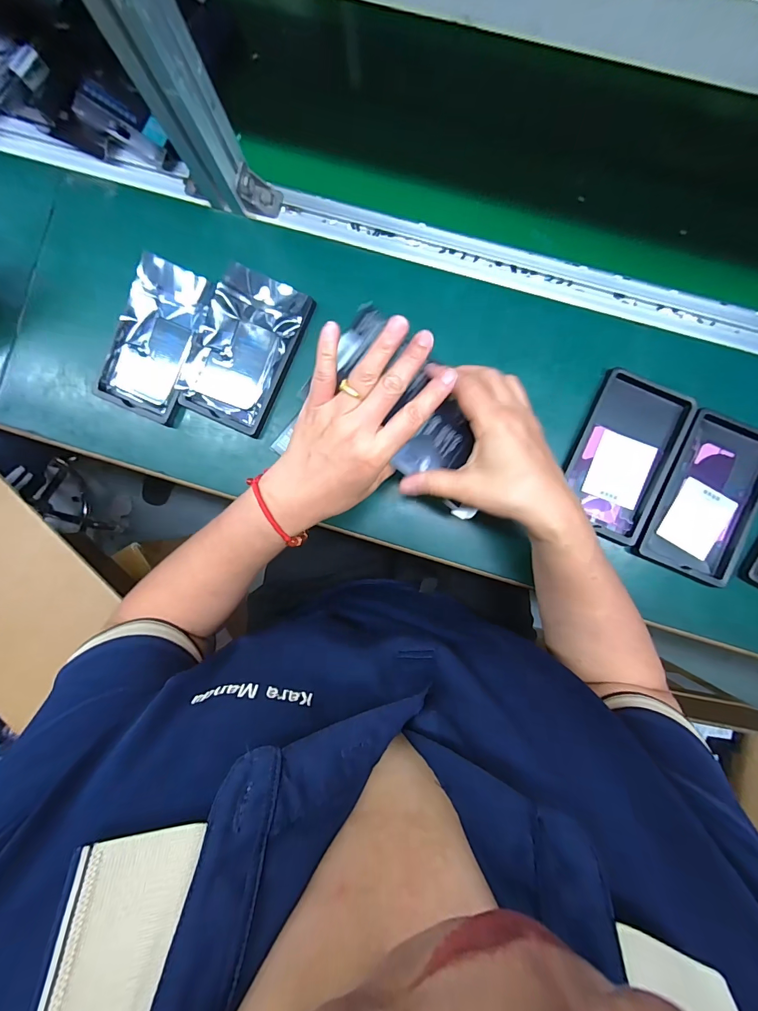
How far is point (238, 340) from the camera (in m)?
0.401
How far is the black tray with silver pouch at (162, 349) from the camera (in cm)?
41.8
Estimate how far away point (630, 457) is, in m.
0.390
